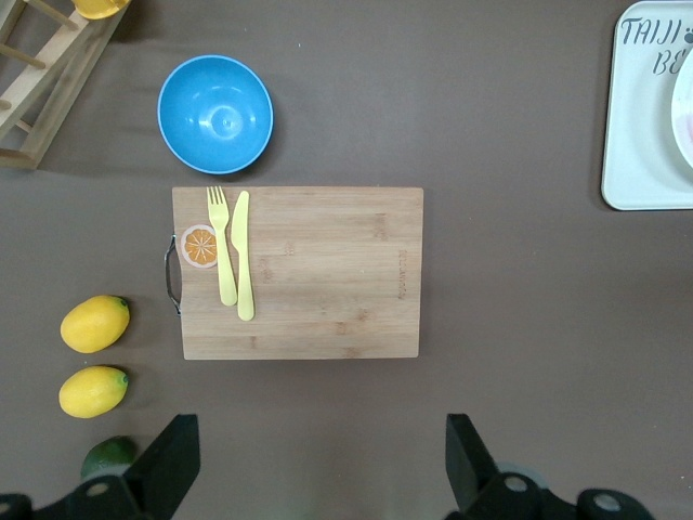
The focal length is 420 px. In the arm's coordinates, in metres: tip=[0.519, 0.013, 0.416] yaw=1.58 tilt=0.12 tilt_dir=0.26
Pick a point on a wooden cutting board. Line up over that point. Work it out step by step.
Wooden cutting board: at (336, 251)
Going straight down, the gripper lands at: (332, 249)
Offset right in the image ≈ 0.005 m
Offset up in the image ≈ -0.003 m
Image right, in the arm's axes = (cos(yaw), sin(yaw)) = (cos(1.58), sin(1.58)) = (-0.009, 1.000)
Image up, in the arm's axes = (-sin(yaw), cos(yaw)) = (-1.000, -0.009)
Move = offset right × image right + offset up × image up = 0.005 × (-0.009, 1.000) + (-0.003) × (-1.000, -0.009) = (0.003, 0.005) m
Goal = tip + move = (0.519, 0.013) + (0.003, 0.005) = (0.522, 0.018) m
Length of the move = √(0.003² + 0.005²) = 0.006 m
Lined up to begin with (within 0.02 m)? 0.006 < 0.02, so yes
